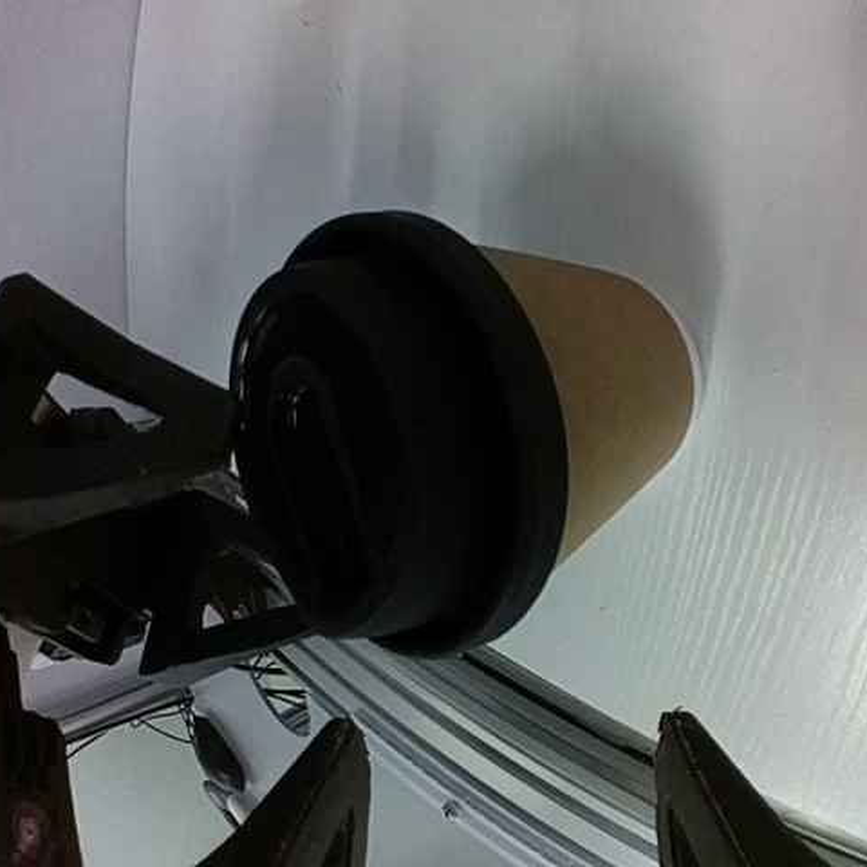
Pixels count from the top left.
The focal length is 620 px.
**In which horizontal direction in the image must the brown paper cup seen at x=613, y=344 be moved to line up with the gripper?**
left

**Could you check if the black lid is to the left or right of the brown paper cup in this image?**
left

**Should the gripper be moved down or up in the picture so that it moves away from the brown paper cup?**
down

